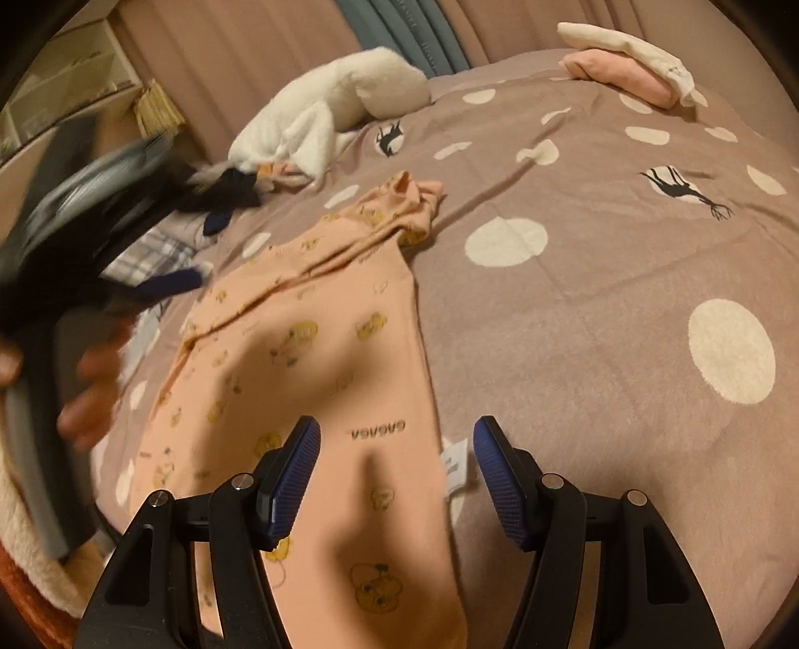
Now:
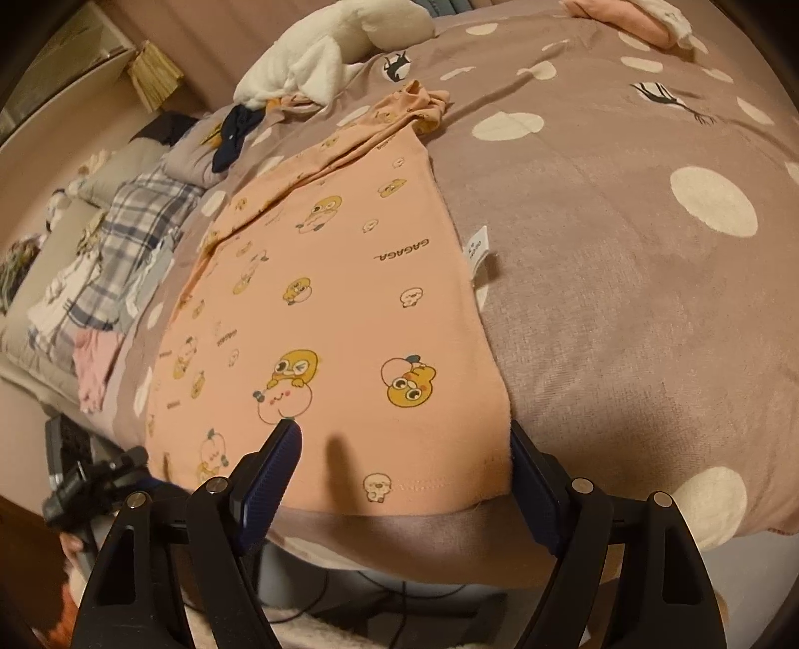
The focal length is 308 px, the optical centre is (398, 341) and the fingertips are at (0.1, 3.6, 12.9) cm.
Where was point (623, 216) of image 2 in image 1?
[630, 397]
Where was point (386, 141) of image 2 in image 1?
[369, 253]
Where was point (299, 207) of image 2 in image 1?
[276, 324]
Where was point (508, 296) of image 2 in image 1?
[482, 515]
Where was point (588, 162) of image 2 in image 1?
[596, 308]
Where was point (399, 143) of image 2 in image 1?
[382, 259]
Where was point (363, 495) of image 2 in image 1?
out of view
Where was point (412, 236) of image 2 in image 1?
[387, 412]
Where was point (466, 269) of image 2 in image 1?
[440, 483]
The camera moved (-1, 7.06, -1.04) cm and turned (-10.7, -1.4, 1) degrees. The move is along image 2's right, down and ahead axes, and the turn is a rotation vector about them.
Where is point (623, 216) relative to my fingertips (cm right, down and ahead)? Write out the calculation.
In image 1: (630, 397)
Lens distortion: too large to triangulate
Depth ≈ 12.1 cm
Right of the camera ≈ 12.0 cm
Down from the camera ≈ -6.7 cm
Offset = (right, down, depth) − fingertips = (12.0, -6.7, 12.1) − (0.1, 3.6, 12.9) = (11.9, -10.3, -0.8) cm
If I closed now, would that point be between the fingertips? no
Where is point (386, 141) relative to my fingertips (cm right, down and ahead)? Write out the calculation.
In image 1: (369, 253)
Lens distortion: too large to triangulate
Depth ≈ 25.0 cm
Right of the camera ≈ -1.1 cm
Down from the camera ≈ -19.2 cm
Offset = (right, down, depth) − fingertips = (-1.1, -19.2, 25.0) − (0.1, 3.6, 12.9) = (-1.2, -22.8, 12.1) cm
If I closed now, would that point be between the fingertips? no
